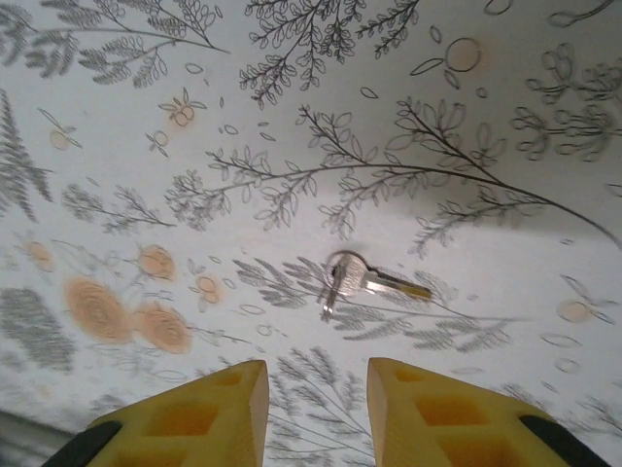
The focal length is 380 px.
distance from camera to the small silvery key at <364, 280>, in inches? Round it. 6 inches
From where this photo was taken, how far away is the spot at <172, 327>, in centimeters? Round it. 19 centimeters
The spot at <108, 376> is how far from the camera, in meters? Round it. 0.22 meters
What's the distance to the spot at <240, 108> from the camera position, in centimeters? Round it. 13 centimeters
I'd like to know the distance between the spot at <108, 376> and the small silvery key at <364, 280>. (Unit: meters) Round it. 0.17 meters
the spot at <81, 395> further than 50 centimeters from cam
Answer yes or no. no
